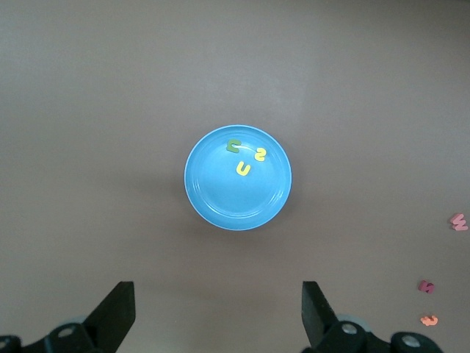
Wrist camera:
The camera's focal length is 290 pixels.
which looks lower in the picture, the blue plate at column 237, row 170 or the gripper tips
the gripper tips
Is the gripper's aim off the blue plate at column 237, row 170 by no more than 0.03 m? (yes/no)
no
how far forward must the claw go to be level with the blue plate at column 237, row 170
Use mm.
382 mm
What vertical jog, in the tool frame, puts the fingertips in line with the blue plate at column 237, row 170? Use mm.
up: 46 mm
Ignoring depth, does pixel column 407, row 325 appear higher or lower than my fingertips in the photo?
lower
